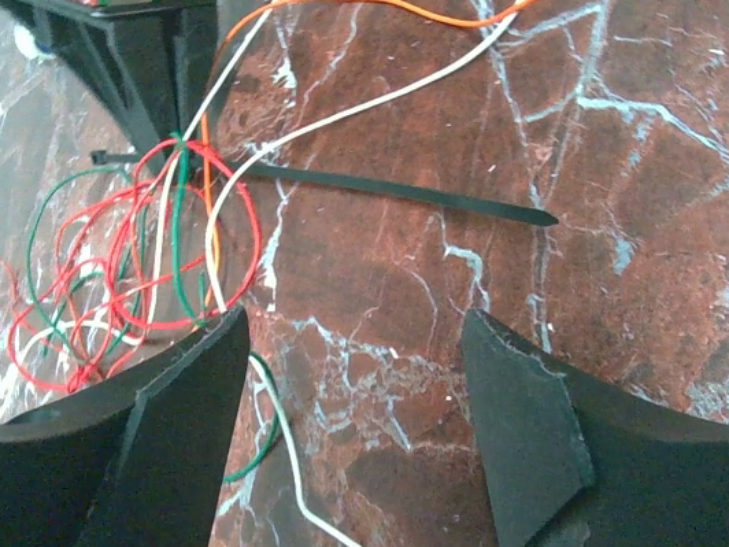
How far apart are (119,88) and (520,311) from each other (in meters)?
0.193

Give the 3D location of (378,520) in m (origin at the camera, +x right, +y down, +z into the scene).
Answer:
(0.004, 0.073, 0.161)

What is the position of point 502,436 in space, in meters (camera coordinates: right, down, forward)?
(0.029, 0.034, 0.113)

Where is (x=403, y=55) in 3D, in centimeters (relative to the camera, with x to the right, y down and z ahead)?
(1.5, -8.1, 19.7)

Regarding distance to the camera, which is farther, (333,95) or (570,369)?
(333,95)

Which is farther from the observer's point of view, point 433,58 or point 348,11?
point 348,11

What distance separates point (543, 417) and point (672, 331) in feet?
0.192

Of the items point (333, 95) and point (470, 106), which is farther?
point (333, 95)

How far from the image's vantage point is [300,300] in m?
0.199

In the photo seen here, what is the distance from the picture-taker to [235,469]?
0.199 metres

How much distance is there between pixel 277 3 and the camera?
249 millimetres

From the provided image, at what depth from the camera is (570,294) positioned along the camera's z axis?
0.472 feet

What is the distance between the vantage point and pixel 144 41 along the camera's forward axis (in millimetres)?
204

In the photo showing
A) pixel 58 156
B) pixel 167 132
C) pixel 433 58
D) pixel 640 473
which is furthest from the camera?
pixel 58 156

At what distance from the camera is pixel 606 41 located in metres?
0.153

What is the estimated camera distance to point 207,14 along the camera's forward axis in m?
0.223

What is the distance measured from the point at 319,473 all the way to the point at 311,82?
6.02 inches

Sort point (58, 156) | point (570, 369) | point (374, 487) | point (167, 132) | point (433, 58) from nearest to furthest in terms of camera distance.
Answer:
point (570, 369)
point (374, 487)
point (433, 58)
point (167, 132)
point (58, 156)

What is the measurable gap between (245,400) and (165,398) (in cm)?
11.4

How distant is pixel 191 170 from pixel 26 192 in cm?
20.0

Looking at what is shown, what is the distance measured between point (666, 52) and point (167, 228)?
216mm

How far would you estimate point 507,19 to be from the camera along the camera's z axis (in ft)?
0.570

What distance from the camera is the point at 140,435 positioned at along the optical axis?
0.272 ft
